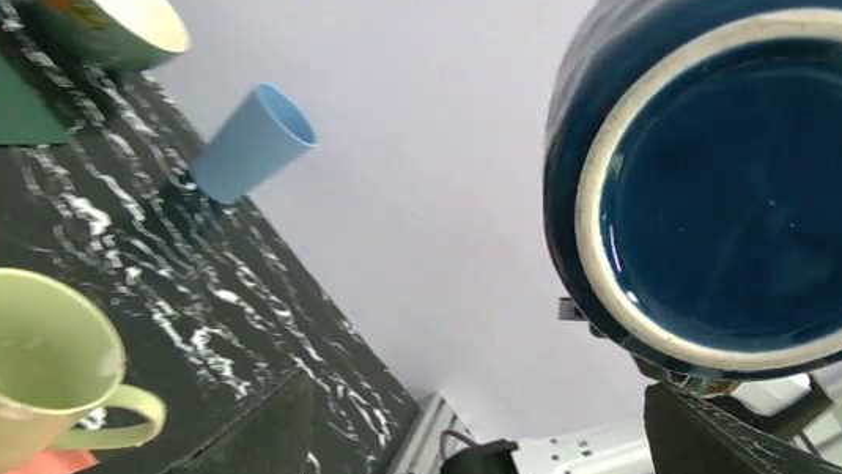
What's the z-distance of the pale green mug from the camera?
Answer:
Its depth is about 34.3 cm.
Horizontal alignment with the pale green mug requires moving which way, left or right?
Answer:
left
